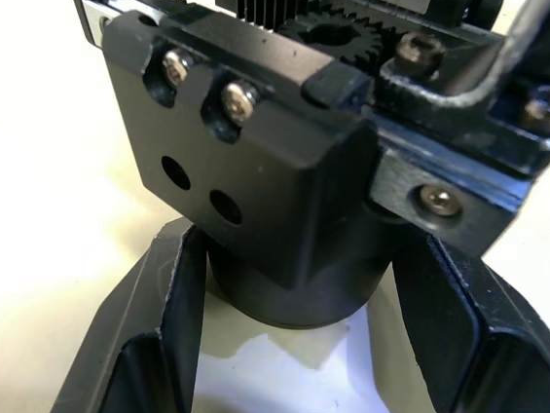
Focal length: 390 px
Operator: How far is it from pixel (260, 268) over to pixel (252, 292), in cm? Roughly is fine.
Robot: About 2 centimeters
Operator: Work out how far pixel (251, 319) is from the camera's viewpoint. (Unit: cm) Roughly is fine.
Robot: About 9 centimeters
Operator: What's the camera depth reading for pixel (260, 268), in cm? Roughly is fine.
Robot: About 6 centimeters
